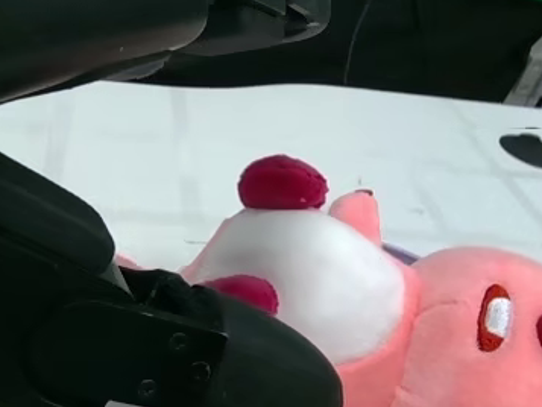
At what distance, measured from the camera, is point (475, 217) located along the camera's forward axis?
1.469 feet

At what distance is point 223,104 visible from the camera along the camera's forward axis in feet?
1.659

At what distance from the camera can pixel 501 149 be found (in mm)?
547

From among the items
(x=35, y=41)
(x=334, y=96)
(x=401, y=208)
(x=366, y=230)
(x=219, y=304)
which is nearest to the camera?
(x=35, y=41)

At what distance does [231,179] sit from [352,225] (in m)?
0.193

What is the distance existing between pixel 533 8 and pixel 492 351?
2.661 ft

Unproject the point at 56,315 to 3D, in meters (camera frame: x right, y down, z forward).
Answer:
(-0.032, 0.017, 0.087)

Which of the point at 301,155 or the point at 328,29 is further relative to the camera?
the point at 328,29

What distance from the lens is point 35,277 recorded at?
85mm

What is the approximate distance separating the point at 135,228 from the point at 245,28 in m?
0.245

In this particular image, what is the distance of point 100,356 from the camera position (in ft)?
0.298

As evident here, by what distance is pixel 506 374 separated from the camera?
0.188m

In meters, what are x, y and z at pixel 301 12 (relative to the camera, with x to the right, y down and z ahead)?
(0.007, -0.047, 0.148)

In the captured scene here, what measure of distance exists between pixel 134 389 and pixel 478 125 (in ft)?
1.772

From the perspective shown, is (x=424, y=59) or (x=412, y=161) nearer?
(x=412, y=161)

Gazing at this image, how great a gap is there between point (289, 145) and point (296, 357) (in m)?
0.373

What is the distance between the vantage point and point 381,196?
0.443 m

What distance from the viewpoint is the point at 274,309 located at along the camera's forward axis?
0.194 meters

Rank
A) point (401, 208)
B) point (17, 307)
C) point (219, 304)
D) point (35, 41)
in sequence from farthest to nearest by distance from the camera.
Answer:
point (401, 208)
point (219, 304)
point (17, 307)
point (35, 41)

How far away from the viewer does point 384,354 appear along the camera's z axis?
0.203 m

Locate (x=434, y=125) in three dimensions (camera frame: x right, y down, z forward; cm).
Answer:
(14.7, -7.1, 55.9)

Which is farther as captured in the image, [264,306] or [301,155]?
[301,155]

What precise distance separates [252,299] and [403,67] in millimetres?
744
